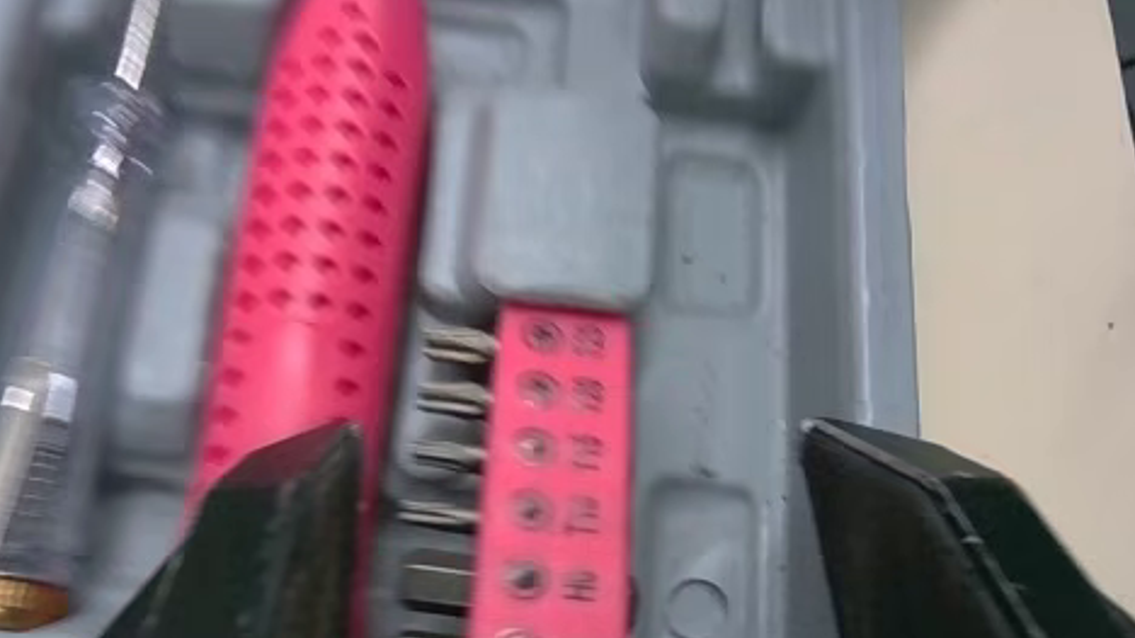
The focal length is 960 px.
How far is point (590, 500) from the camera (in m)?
0.104
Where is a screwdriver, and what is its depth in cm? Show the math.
Position in the image: (321, 268)
Edges: (228, 273), (409, 294)
Span in the image = sqrt((409 - 228)^2 + (294 - 273)^2) = 182 px
Actual span ≈ 2.2 cm
Depth = focal length * actual span / span in the image = 960 * 2.2 / 182 = 11.6 cm
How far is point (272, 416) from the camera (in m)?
0.107
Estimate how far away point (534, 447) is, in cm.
10.7
